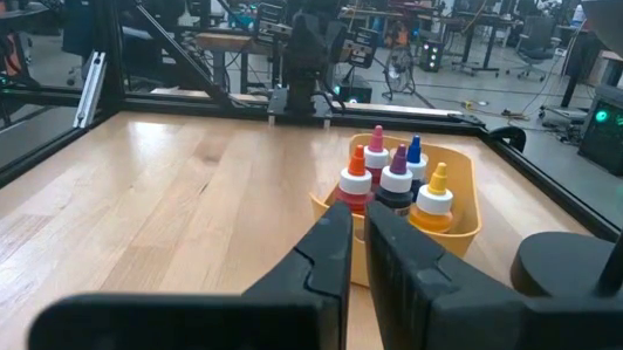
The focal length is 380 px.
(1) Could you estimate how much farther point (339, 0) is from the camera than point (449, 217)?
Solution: Just about 0.239 metres.
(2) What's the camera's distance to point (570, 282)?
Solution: 0.330 metres or so.
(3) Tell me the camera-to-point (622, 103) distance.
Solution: I'd say 3.024 metres.
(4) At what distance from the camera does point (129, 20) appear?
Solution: Roughly 0.677 metres.
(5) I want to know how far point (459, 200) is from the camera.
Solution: Around 0.416 metres.
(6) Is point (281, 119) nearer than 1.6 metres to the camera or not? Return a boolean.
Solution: True
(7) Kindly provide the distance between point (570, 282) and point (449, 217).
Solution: It's about 0.135 metres.
